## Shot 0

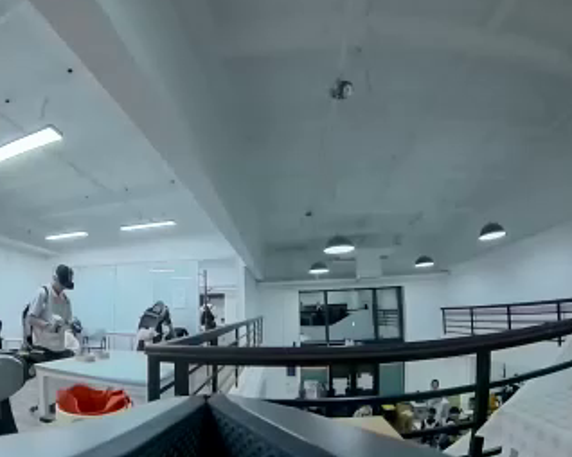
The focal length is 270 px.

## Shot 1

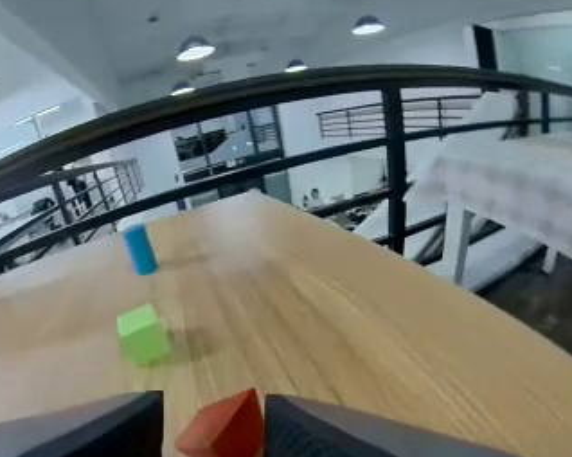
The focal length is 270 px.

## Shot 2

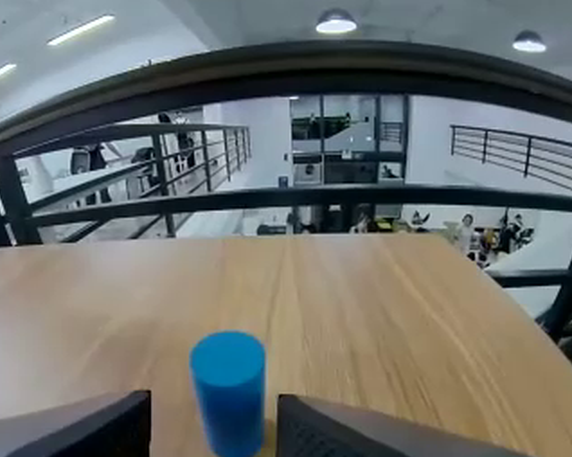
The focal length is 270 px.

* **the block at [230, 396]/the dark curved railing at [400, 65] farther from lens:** The dark curved railing
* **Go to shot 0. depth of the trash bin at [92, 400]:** 49 cm
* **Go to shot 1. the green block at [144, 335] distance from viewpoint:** 16 cm
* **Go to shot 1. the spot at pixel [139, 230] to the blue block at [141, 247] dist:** 2 cm
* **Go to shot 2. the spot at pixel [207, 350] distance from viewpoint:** 10 cm
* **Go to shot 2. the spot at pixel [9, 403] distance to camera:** 10 cm
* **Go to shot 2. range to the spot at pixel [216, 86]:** 41 cm
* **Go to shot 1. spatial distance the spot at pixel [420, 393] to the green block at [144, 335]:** 17 cm
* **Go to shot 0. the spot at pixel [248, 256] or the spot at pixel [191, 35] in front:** The spot at pixel [191, 35]
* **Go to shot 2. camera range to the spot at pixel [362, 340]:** 19 cm
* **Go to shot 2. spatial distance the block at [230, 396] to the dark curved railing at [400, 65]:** 49 cm
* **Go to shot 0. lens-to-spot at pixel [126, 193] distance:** 489 cm
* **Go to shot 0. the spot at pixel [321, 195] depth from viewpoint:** 517 cm
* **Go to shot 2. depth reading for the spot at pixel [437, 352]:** 18 cm
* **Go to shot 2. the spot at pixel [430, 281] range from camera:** 27 cm
